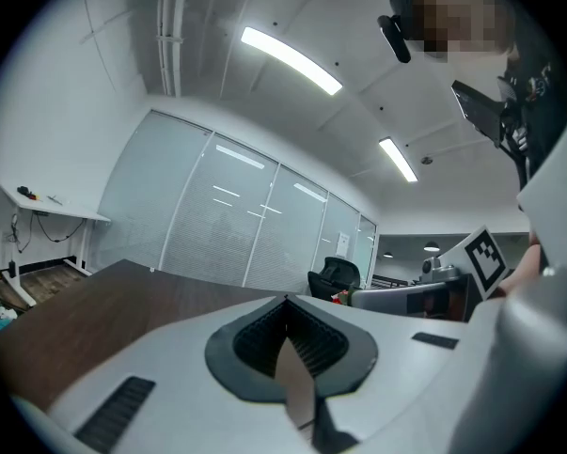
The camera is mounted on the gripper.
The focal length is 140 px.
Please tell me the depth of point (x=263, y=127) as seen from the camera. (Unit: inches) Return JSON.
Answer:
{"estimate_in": 78.4}
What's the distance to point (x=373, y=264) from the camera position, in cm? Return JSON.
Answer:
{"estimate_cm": 322.9}
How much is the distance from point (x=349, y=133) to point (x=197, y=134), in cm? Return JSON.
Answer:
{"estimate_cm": 260.6}
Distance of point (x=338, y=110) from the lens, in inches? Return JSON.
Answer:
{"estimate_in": 74.8}
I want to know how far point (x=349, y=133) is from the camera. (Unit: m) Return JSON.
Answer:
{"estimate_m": 2.279}
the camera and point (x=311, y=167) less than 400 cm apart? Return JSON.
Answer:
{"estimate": true}
